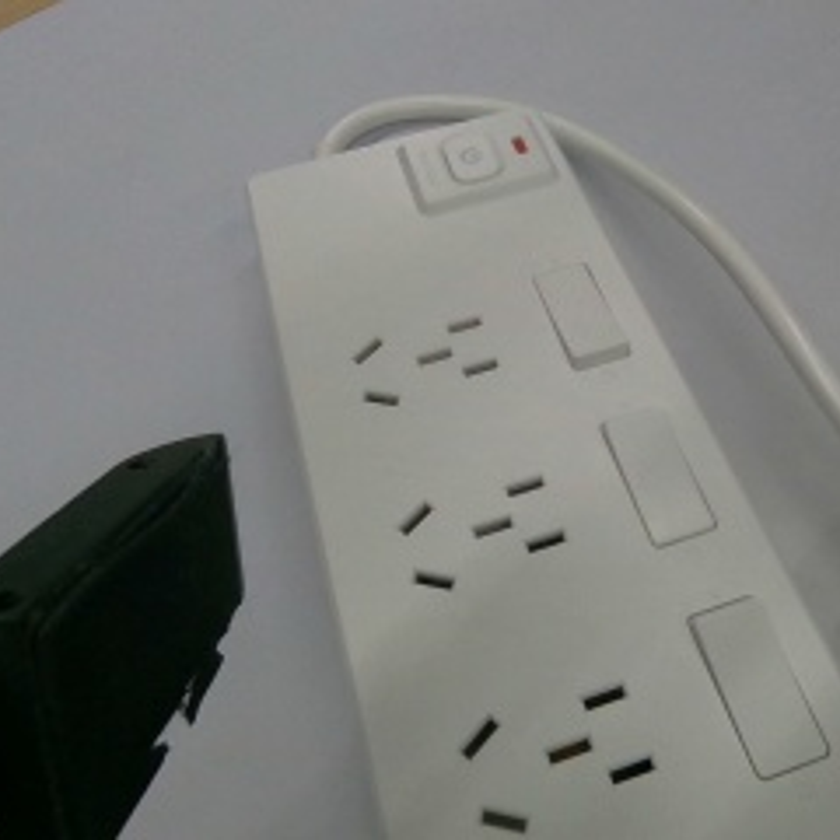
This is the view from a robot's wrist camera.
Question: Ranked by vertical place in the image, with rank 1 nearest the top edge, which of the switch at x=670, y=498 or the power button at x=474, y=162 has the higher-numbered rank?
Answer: The switch.

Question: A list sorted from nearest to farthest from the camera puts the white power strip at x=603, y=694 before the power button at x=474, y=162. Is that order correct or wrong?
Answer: Correct.

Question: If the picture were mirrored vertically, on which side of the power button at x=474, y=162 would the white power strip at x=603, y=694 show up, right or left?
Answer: Right.

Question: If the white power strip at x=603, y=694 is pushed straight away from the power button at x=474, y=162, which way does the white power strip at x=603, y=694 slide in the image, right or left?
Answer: Right.

